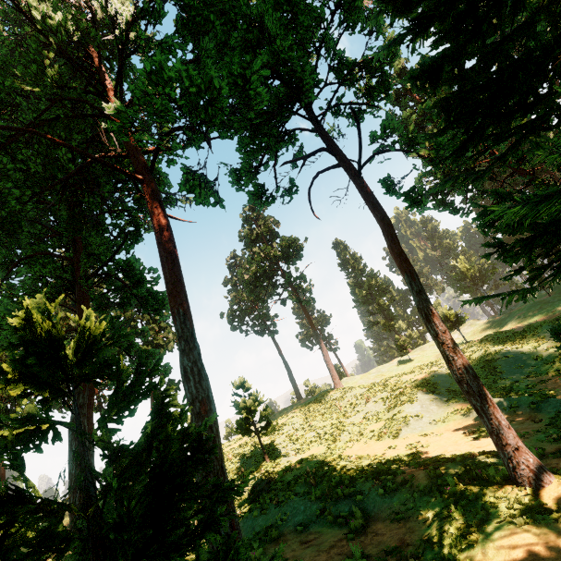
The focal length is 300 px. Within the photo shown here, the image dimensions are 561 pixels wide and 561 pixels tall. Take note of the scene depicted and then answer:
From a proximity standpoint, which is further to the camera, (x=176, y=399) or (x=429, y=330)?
(x=429, y=330)

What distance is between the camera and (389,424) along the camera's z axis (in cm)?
1973

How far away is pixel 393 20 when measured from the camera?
15.2ft

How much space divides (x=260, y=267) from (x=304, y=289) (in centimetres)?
667

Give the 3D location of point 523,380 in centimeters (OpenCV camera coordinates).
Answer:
(1597, 657, 1972)

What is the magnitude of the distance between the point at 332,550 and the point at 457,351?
23.7 ft

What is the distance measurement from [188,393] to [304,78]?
995 centimetres

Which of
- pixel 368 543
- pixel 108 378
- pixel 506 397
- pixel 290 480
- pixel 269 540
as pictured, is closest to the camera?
pixel 108 378

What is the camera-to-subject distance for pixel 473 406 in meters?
8.52

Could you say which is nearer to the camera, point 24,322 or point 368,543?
point 24,322

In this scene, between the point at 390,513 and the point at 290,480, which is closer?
the point at 390,513

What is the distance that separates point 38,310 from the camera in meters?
3.10

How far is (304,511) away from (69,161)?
677 inches

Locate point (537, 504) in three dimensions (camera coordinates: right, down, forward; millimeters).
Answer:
(5962, 5196, 6956)

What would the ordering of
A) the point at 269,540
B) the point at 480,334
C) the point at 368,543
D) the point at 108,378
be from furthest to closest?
the point at 480,334
the point at 269,540
the point at 368,543
the point at 108,378

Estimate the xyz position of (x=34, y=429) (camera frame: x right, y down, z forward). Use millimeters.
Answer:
(-2391, 1445, 2823)

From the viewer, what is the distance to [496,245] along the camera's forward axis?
5.22 m

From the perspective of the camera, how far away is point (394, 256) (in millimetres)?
10241

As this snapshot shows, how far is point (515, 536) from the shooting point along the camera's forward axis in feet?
20.8

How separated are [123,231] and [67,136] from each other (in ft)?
21.6

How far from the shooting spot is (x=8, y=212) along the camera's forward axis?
9661 millimetres

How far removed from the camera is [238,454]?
25.2 m

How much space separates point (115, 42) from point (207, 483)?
15127mm
